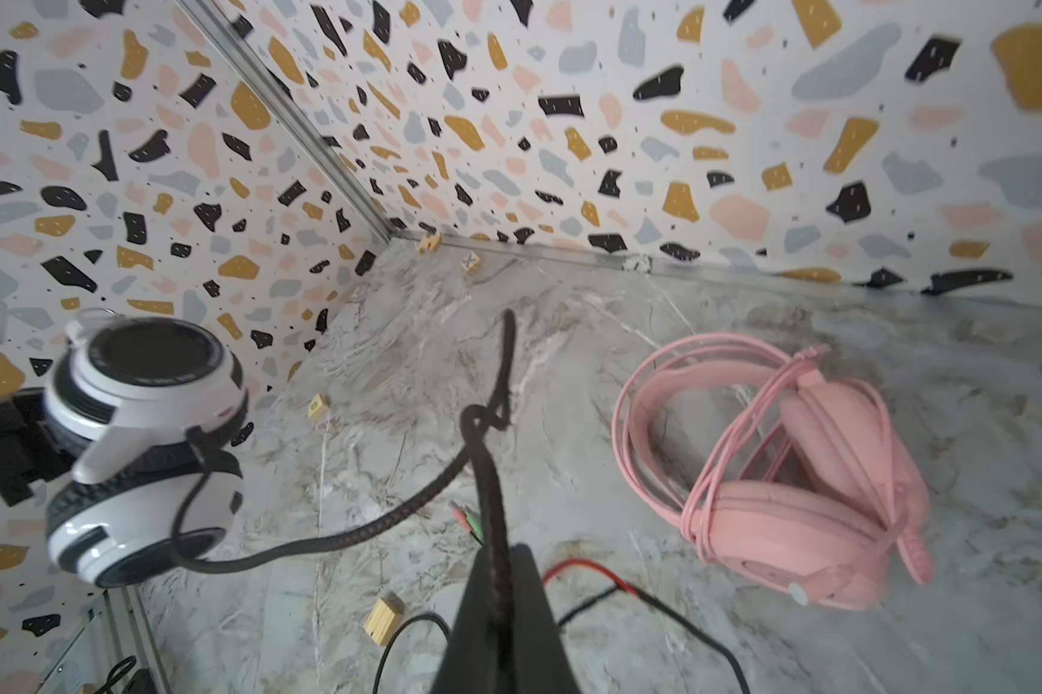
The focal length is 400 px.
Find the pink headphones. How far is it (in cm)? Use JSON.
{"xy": [809, 543], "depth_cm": 24.0}
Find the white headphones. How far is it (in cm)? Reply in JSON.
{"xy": [144, 377], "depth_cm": 23.9}
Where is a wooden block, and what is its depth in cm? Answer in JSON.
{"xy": [383, 620], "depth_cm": 41.7}
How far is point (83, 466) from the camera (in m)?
0.219
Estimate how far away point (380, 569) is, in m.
0.465
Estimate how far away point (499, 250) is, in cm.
69.3
